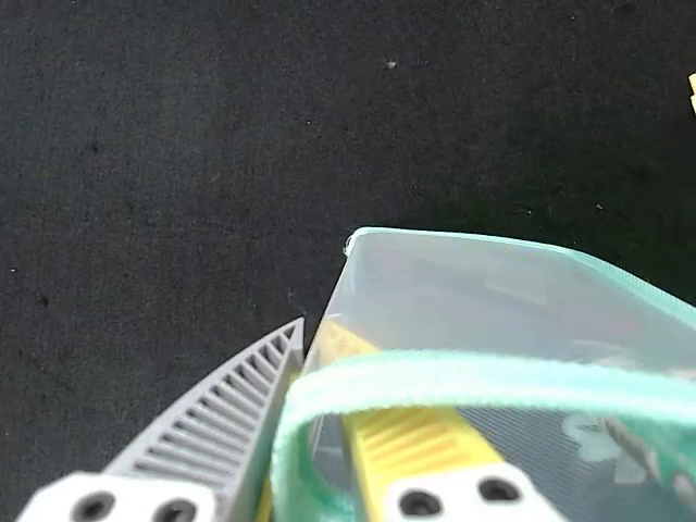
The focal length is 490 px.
### How far away from the viewer does point (678,25) sit? Use a full sentence.
The distance from the camera to point (678,25) comes out to 25.8 cm.

### I want to know how far point (687,237) is from the camera. Use a full sentence.
The estimated depth of point (687,237) from the camera is 25.9 cm.

### Estimate the distance from the camera to point (539,26). Use a full sentence.
Along the camera's viewing axis, point (539,26) is 25.9 cm out.

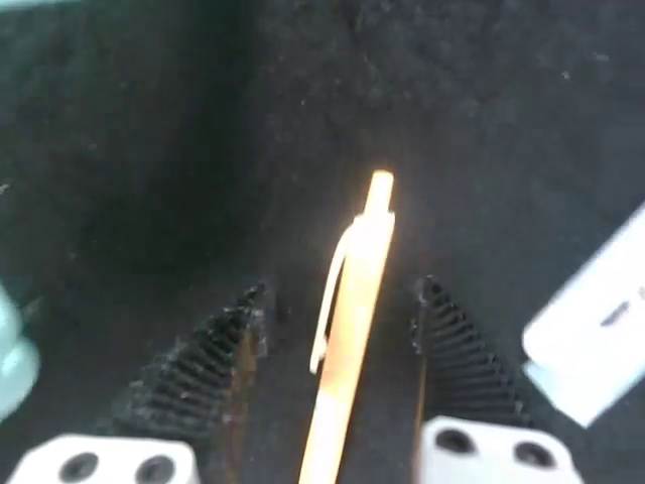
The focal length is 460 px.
### How far away from the viewer does point (314,327) sit? Use a full sentence.
The distance from the camera to point (314,327) comes out to 13.8 cm.

### I want to know how far point (39,265) is from the camera. Use a full sentence.
The estimated depth of point (39,265) from the camera is 12.9 cm.

### Estimate the distance from the camera to point (287,236). Use a full sentence.
Along the camera's viewing axis, point (287,236) is 12.9 cm out.

